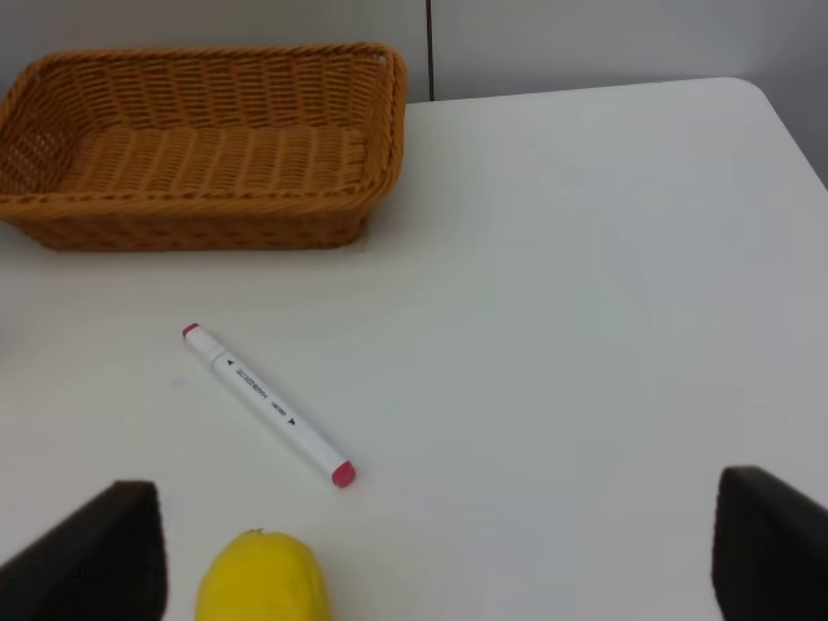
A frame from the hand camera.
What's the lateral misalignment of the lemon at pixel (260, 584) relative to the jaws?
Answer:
It's 0.068 m to the left.
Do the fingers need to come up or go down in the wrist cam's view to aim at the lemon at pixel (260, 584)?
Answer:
Go down to aim at the lemon at pixel (260, 584).
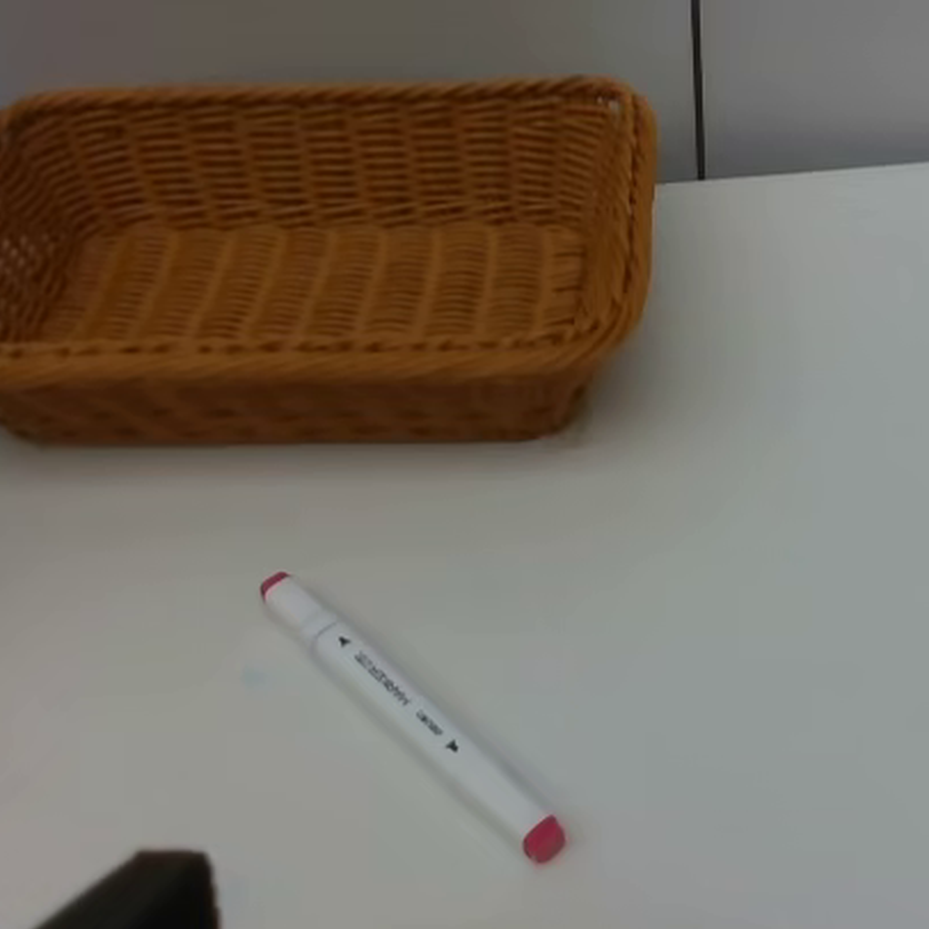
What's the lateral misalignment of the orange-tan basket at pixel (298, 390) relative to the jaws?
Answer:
It's 0.134 m to the left.
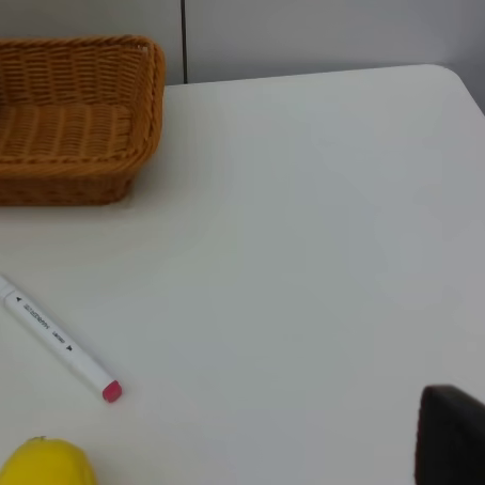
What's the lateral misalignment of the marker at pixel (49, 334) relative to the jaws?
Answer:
It's 0.083 m to the left.
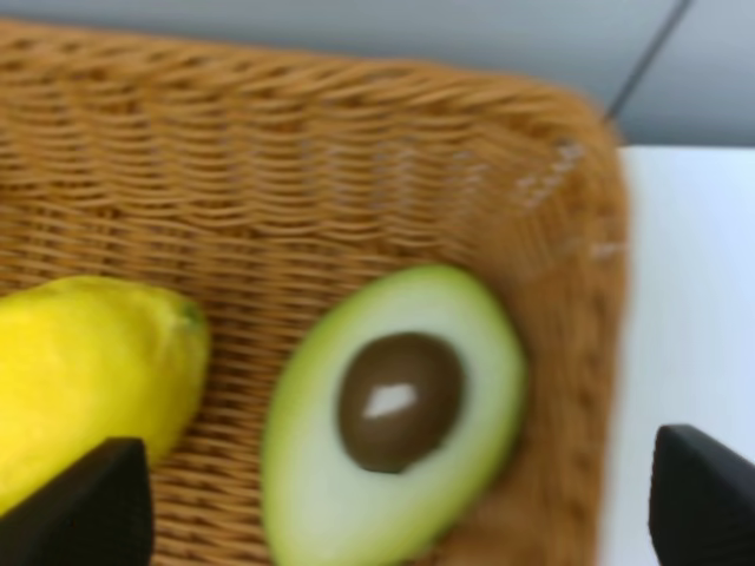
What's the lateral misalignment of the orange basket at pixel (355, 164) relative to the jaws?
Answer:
It's 0.011 m to the left.
